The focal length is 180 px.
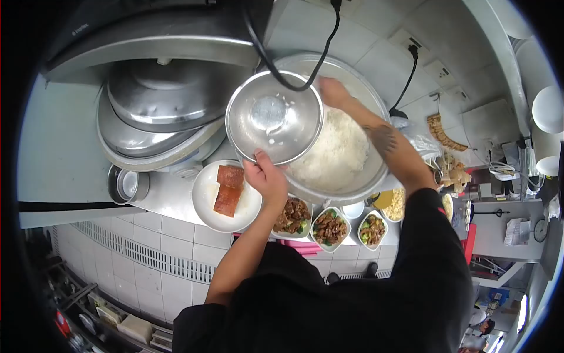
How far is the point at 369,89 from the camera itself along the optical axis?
50.6 cm

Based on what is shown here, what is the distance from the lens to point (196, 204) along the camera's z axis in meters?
0.508

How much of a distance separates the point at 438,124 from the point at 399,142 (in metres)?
0.607

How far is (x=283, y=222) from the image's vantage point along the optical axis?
0.589 metres

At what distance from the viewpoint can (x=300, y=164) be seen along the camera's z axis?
0.481 meters

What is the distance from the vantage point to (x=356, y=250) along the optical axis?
158.1cm

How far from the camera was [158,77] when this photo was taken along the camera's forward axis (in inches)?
8.76

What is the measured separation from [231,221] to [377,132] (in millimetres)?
508

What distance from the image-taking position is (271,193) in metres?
0.332

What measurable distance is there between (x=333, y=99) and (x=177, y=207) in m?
0.619

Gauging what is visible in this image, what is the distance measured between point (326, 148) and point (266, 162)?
0.297 metres

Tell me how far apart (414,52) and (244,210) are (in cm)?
73.3

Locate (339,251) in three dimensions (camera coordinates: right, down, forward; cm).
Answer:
(39.6, 64.0, 154.5)

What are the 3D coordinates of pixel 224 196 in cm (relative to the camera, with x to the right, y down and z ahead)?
(-21.9, 4.8, 52.2)

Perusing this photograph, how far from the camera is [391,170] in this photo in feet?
1.121

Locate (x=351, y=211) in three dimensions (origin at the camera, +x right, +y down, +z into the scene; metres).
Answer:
(0.212, 0.116, 0.671)

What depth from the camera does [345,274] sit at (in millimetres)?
1568
